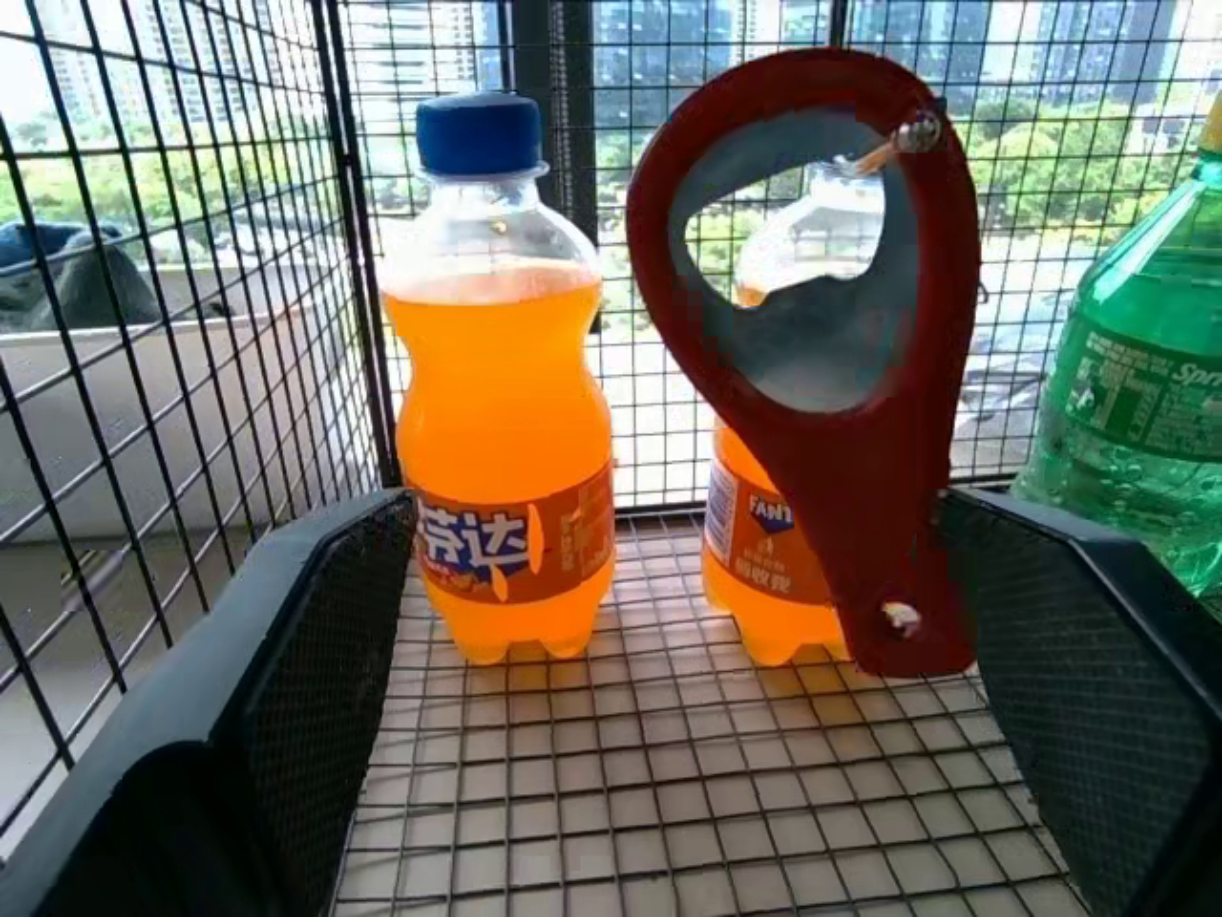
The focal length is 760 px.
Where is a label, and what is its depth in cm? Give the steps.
Location: (1142, 396)
Edges: (1127, 445), (1158, 346)
Apparent size = √((1158 − 1127)² + (445 − 346)²) = 104 px
True size ≈ 2.9 cm
Distance from the camera = focal length × true size / apparent size = 760 × 2.9 / 104 = 21.2 cm
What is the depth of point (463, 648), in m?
0.273
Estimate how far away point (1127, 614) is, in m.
0.066
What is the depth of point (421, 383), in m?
0.232
